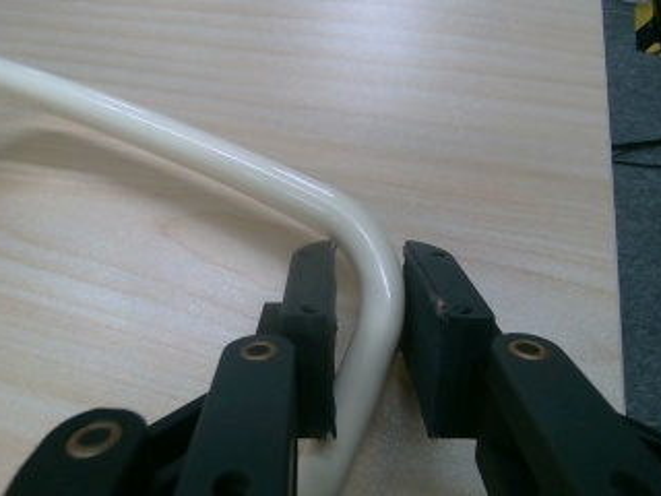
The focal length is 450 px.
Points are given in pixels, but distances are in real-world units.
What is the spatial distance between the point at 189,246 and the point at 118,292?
0.023 meters

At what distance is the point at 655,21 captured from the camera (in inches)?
41.58

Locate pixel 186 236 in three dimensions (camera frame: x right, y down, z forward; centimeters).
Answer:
(-4.3, -0.3, 13.3)

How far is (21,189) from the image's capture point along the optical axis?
14.4cm

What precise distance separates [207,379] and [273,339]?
51mm

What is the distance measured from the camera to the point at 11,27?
181mm

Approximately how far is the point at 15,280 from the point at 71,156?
0.148 ft

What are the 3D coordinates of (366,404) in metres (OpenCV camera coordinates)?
(0.007, 0.030, 0.087)

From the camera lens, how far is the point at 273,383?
2.47 inches

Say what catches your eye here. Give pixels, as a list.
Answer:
- ring [201,156]

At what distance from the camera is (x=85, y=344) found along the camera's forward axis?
0.120 m

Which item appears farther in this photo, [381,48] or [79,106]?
[381,48]

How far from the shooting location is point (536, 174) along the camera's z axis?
0.136m

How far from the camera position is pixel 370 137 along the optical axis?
14.6 cm

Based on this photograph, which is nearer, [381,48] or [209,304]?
[209,304]

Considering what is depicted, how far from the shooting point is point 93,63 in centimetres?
16.9

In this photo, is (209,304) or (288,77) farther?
(288,77)

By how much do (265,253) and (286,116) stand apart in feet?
0.168
